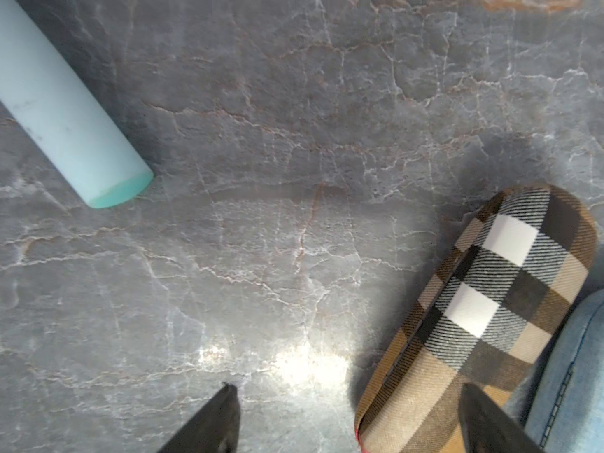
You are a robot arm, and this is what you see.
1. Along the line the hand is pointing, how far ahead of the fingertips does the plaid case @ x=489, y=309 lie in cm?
Approx. 3.1 centimetres.
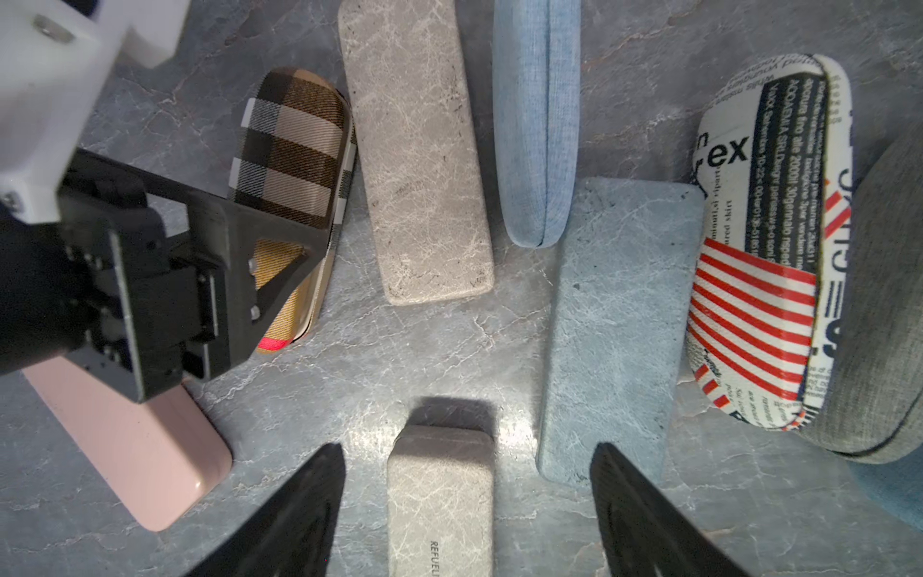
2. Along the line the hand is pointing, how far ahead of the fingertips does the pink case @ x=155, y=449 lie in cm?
Approx. 8.9 centimetres.
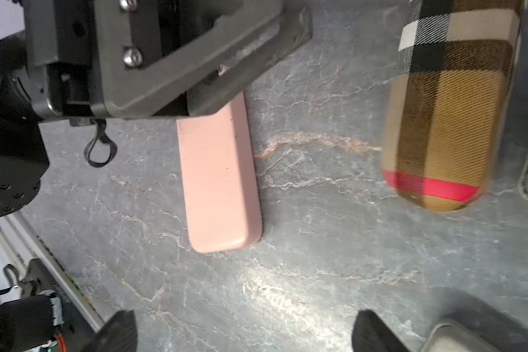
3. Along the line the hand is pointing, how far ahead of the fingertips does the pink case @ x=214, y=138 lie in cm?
Approx. 20.6 centimetres.
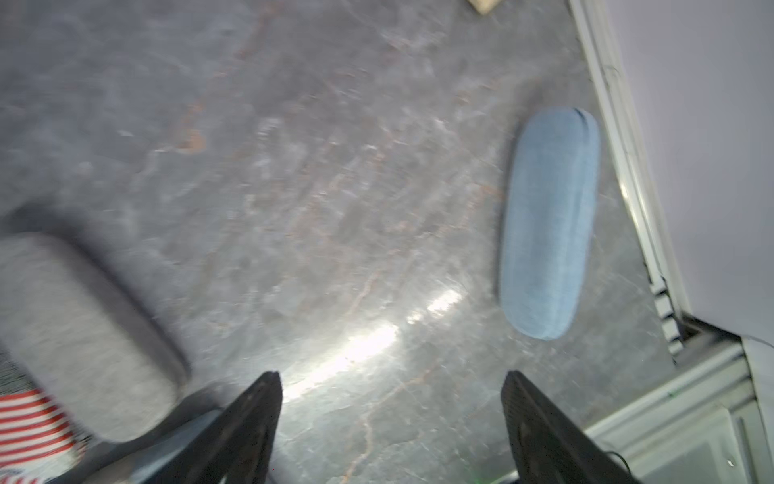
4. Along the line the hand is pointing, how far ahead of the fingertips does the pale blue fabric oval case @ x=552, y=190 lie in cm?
Approx. 12.4 centimetres.
